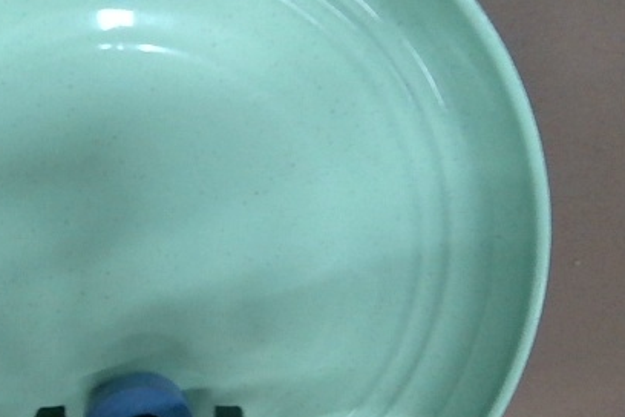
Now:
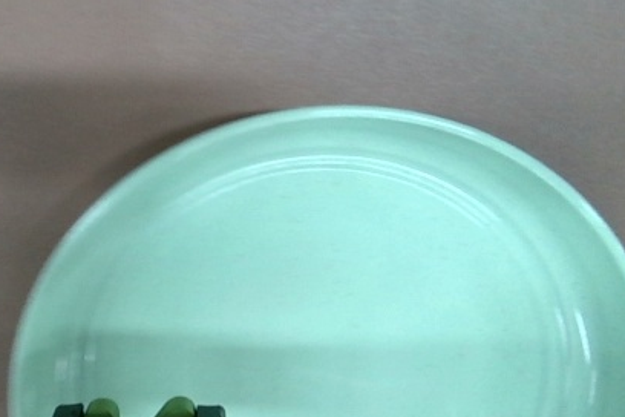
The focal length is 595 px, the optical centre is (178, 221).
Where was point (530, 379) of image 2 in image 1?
[390, 162]
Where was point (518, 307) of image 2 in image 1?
[334, 73]
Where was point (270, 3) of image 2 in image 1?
out of view
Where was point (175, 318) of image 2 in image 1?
out of view
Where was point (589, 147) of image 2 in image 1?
out of view
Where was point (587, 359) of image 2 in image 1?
[440, 105]
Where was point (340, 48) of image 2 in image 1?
out of view
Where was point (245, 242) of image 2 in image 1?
out of view
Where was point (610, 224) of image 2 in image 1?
out of view
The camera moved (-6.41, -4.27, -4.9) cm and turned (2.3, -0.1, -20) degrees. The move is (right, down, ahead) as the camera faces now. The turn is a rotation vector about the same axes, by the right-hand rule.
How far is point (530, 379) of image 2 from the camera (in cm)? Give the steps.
In image 1: (390, 162)
Lens distortion: small
With the camera's turn undone = (390, 162) rotated by (-2.3, 0.1, 20) degrees = (394, 262)
Disparity in x = 394 - 530 = -136 px
Pixels from centre = 394 - 178 = 216 px
Depth = (focal length · move right - pixels from centre · move ahead) / disparity = (595 · (-6.41) - 216 · (-4.9)) / (-136) = (-3813.95 - (-1058.4)) / (-136) = -2755.55 / (-136) = 20.3 cm
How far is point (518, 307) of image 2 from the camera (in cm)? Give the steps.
In image 1: (334, 73)
Lens distortion: small
With the camera's turn undone = (334, 73) rotated by (-2.3, 0.1, 20) degrees = (371, 159)
Disparity in y = 159 - 307 = -148 px
Pixels from centre = 159 - 221 = -62 px
Depth = (focal length · move down - pixels from centre · move ahead) / disparity = (595 · (-4.27) - (-62) · (-4.9)) / (-148) = (-2540.65 - 303.8) / (-148) = -2844.45 / (-148) = 19.2 cm
